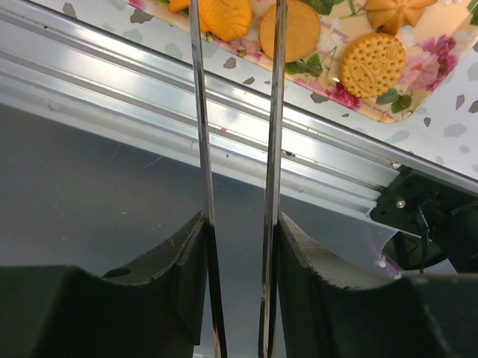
tool tip to the tray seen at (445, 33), distance please
Tell me briefly.
Answer: Distance from the fingertips to the tray: 0.208 m.
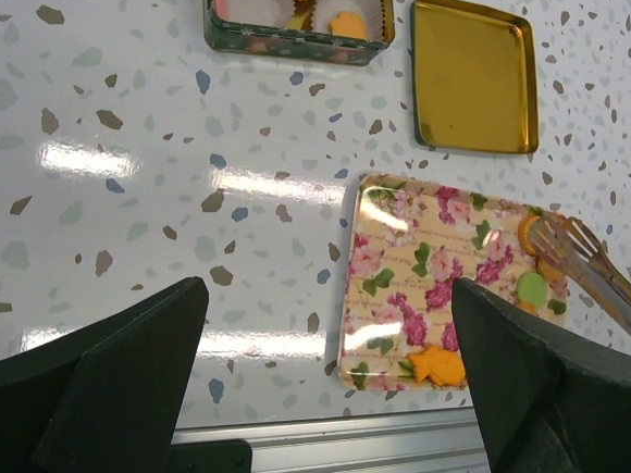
tool tip to the tray seen at (475, 86), distance please
Reply in plain English.
Answer: Distance from the fingertips to the tray seen at (475, 86): 0.430 m.
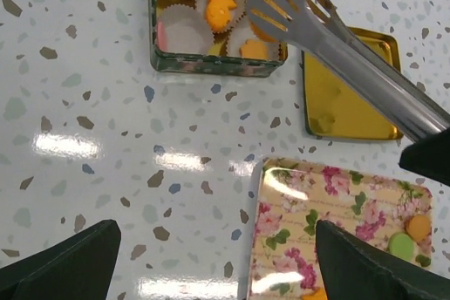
tool tip to the tray seen at (300, 193), distance please
Reply in plain English.
Answer: Distance from the fingertips to the tray seen at (300, 193): 0.344 m.
